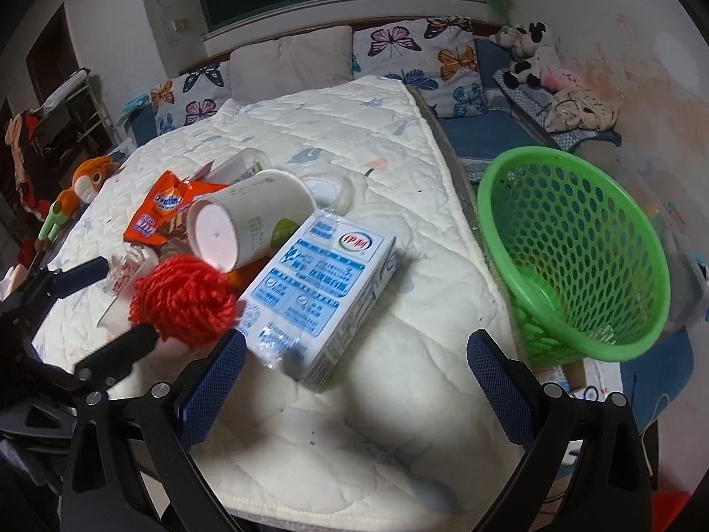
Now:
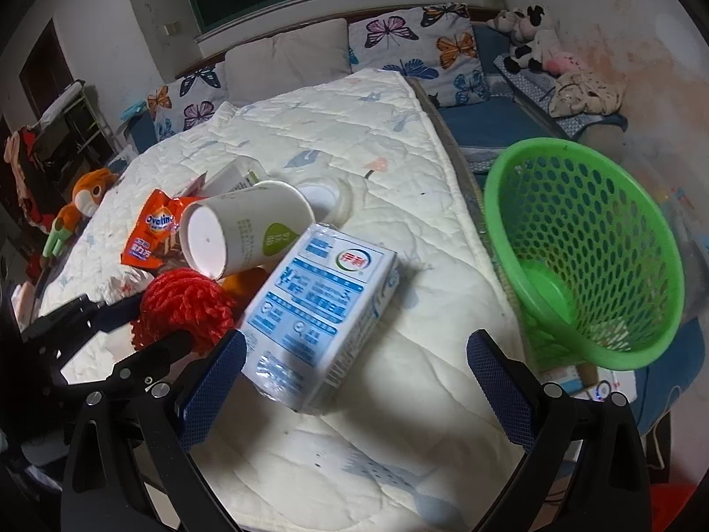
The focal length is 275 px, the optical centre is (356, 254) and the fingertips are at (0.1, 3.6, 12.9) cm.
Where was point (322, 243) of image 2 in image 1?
[325, 226]
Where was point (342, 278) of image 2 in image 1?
[344, 257]
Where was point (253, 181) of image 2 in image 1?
[258, 170]
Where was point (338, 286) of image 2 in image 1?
[340, 264]
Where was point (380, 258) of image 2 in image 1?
[381, 241]
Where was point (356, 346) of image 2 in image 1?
[355, 324]
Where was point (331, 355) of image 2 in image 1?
[332, 327]
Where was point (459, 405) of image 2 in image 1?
[453, 386]
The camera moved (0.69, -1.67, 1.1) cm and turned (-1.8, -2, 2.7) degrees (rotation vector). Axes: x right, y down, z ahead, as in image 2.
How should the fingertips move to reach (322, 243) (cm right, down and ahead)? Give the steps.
Match in image 1: (325, 226)
Lens distortion: small
Corrected for the turn = (325, 226) rotated by (1.8, 2, -2.7) degrees = (333, 219)
Shift in y = 219 - 243 = -24 px
Pixels from centre = 219 - 254 = -35 px
Depth = (focal length * move down - pixels from centre * move ahead) / shift = (275 * (-1.67) - (-35) * 1.1) / (-24) = (-459.25 - (-38.5)) / (-24) = -420.75 / (-24) = 17.5 cm
Right of the camera = (x - centre x) * depth / focal length = (322 - 356) * 17.5 / 275 = -2.2 cm
Down from the camera = (y - centre y) * depth / focal length = (243 - 254) * 17.5 / 275 = -0.7 cm
From the fingertips = (right, down, depth) - fingertips = (-2.2, -0.7, 17.5) - (0.1, 3.6, 12.9) = (-2.3, -4.3, 4.6) cm
Between the fingers? no
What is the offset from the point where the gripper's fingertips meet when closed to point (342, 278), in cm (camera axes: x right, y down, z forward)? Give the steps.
Match in image 1: (344, 257)
Lens distortion: small
Corrected for the turn = (344, 257) rotated by (1.8, 2, -2.7) degrees = (354, 249)
Shift in y = 249 - 278 = -29 px
Pixels from centre = 249 - 254 = -5 px
Depth = (focal length * move down - pixels from centre * move ahead) / shift = (275 * (-1.67) - (-5) * 1.1) / (-29) = (-459.25 - (-5.5)) / (-29) = -453.75 / (-29) = 15.6 cm
Right of the camera = (x - centre x) * depth / focal length = (342 - 356) * 15.6 / 275 = -0.8 cm
Down from the camera = (y - centre y) * depth / focal length = (278 - 254) * 15.6 / 275 = 1.4 cm
From the fingertips = (right, down, depth) - fingertips = (-0.8, 1.4, 15.6) - (0.1, 3.6, 12.9) = (-0.9, -2.2, 2.7) cm
Between the fingers? no
